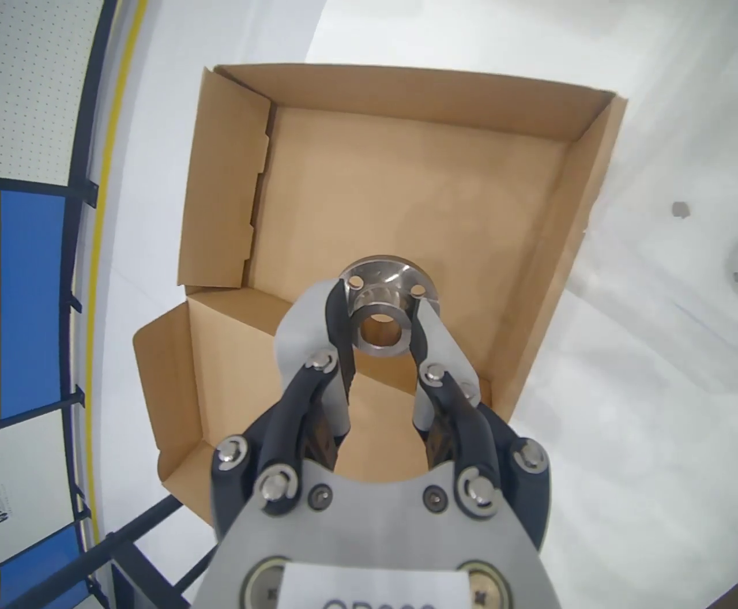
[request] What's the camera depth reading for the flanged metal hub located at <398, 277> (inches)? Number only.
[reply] 5.2
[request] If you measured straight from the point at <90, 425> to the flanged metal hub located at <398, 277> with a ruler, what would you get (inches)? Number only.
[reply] 84.4
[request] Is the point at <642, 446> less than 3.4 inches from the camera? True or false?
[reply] False
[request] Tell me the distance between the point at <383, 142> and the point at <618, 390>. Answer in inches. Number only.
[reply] 10.9
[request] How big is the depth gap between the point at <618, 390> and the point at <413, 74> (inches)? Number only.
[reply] 1.1
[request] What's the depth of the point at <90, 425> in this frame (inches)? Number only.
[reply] 56.8
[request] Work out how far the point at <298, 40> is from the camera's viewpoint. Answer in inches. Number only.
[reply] 32.5
